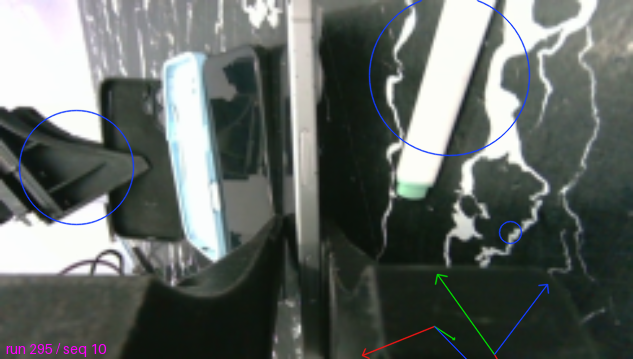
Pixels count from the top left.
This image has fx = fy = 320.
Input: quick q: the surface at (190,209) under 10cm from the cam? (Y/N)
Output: N
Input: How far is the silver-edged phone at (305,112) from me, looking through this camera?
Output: Approx. 10.4cm
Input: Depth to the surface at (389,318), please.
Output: Approx. 3.4cm
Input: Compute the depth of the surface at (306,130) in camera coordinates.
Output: Approx. 10.5cm
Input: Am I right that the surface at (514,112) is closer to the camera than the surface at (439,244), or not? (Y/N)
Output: Y
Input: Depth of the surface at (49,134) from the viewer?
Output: Approx. 29.0cm
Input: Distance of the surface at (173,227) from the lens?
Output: Approx. 33.1cm
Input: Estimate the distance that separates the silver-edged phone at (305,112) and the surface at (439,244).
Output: Approx. 6.5cm
